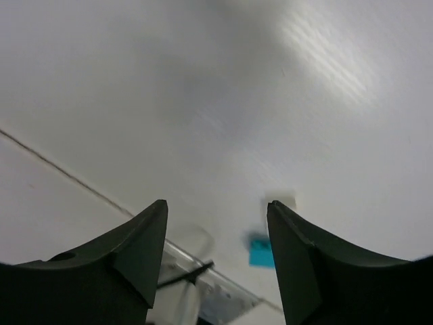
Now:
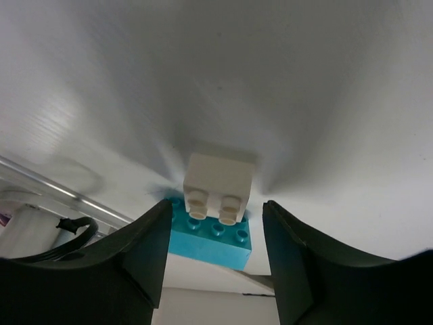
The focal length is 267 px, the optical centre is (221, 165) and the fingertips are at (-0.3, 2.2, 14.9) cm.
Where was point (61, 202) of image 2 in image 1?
[186, 264]
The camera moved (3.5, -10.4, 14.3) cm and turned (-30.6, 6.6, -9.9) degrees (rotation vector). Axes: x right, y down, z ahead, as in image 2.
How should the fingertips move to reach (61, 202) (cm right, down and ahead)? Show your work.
Match in image 1: (186, 264)
Lens distortion: small
Corrected for the turn = (186, 264) rotated by (30.6, -6.6, 9.9) degrees = (152, 108)
Parallax in y = 108 - 202 = -94 px
Pixels from centre = 108 - 165 = -57 px
Depth = (focal length * move down - pixels from centre * move ahead) / parallax = (267 * (-10.4) - (-57) * 14.3) / (-94) = (-2776.8 - (-815.1)) / (-94) = -1961.7 / (-94) = 20.9 cm
Right of the camera ≈ -12.7 cm
Down from the camera ≈ 2.9 cm
Offset = (right, down, depth) - fingertips = (-12.7, 2.9, 20.9) - (-0.3, 2.2, 14.9) = (-12.4, 0.7, 6.0) cm
Between the fingers? no
